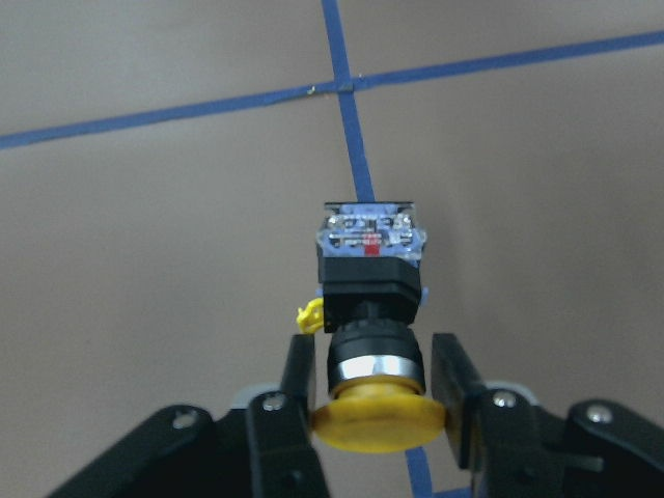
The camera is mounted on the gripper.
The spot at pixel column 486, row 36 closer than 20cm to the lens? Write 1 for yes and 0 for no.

0

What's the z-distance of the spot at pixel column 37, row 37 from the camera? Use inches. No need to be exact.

It's roughly 12in from the lens.

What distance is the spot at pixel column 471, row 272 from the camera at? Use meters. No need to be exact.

About 0.26m from the camera.

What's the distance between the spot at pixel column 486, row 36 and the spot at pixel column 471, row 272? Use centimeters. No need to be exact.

The distance is about 15cm.

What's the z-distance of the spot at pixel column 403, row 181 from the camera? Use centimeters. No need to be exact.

Depth: 27cm.

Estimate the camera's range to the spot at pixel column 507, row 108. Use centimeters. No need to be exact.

Looks like 29cm.

